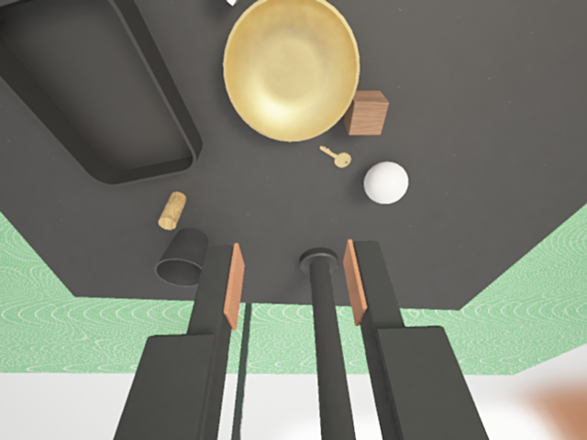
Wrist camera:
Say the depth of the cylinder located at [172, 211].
about 43.3 cm
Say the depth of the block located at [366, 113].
about 33.5 cm
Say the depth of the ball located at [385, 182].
about 39.5 cm
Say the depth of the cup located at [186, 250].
about 48.0 cm
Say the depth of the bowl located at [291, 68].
about 33.2 cm
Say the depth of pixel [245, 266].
about 62.7 cm
